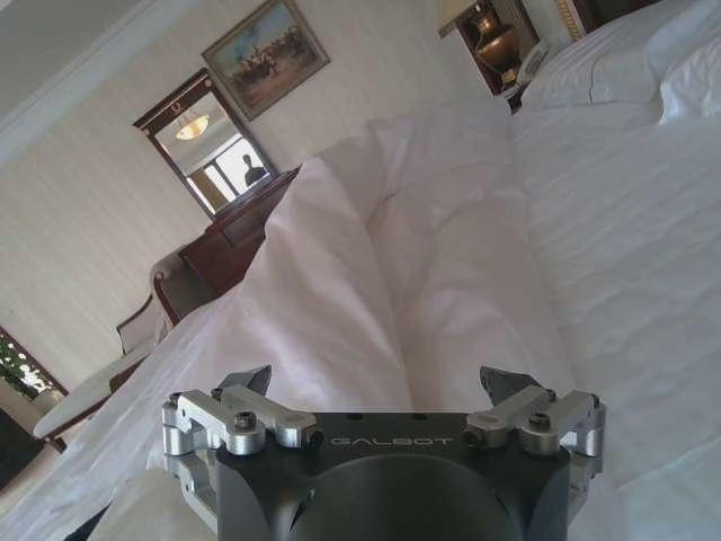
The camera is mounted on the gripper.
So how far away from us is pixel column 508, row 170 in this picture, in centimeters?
Depth: 93.9 cm.

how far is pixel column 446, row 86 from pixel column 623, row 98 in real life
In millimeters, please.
Around 2599 mm.

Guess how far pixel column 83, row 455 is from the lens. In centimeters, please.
Roughly 106.4 cm.

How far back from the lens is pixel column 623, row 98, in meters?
Close to 1.080 m.

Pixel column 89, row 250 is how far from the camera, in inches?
153.0 in from the camera.

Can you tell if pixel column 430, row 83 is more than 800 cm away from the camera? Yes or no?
no

